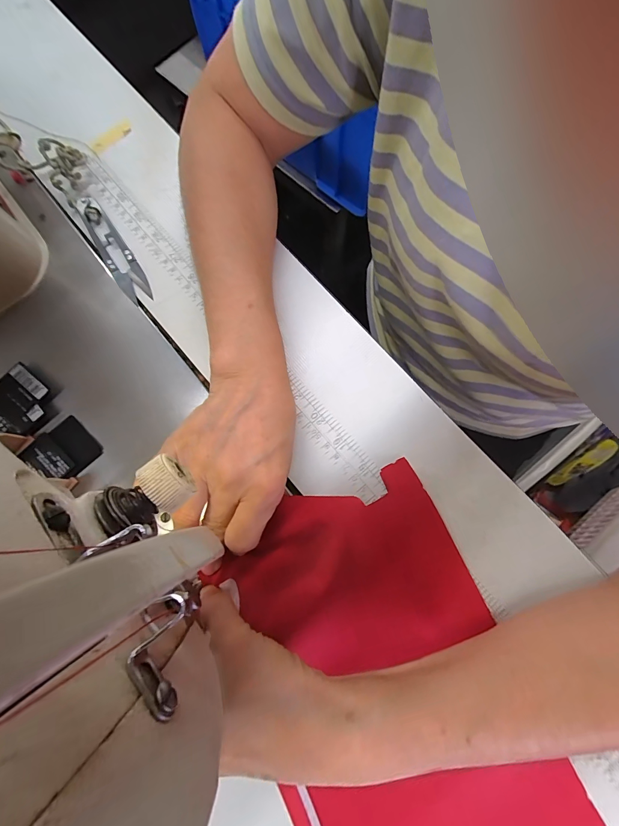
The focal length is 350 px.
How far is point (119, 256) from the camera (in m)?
0.276
